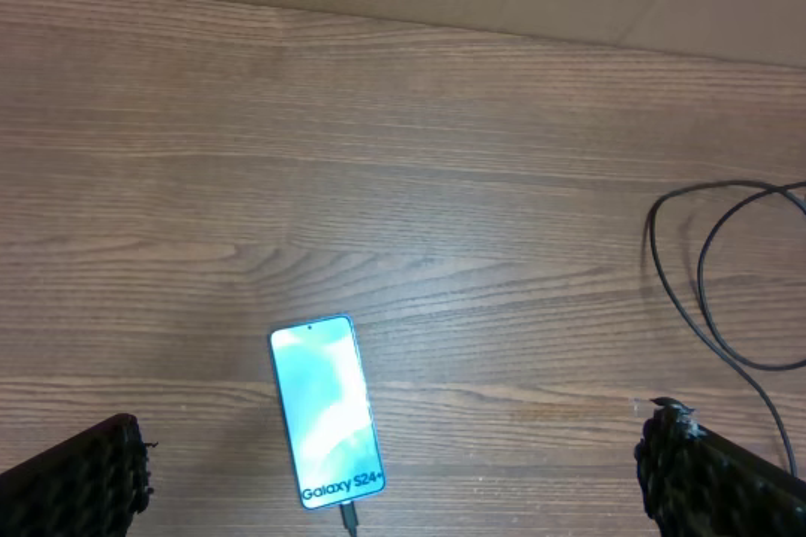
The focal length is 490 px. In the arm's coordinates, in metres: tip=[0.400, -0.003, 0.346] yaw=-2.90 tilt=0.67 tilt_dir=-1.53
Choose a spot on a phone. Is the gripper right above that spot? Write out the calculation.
Phone: pixel (315, 358)
Spot straight below the gripper: (316, 381)
Gap right in the image ≈ -0.002 m
Gap up in the image ≈ 0.020 m
Image right, in the arm's axes = (cos(yaw), sin(yaw)) = (cos(-2.90), sin(-2.90)) = (-0.971, -0.239)
Image up, in the arm's axes = (-sin(yaw), cos(yaw)) = (0.239, -0.971)
Move = gap right · image right + gap up · image up = -0.002 · (-0.971, -0.239) + 0.020 · (0.239, -0.971) = (0.007, -0.019) m
Target = tip + move = (0.400, -0.003) + (0.007, -0.019) = (0.407, -0.022) m
Length of the move = √(0.007² + (-0.019)²) = 0.02025 m
Lined up (within 0.02 m)? 0.02025 ≥ 0.02, so no
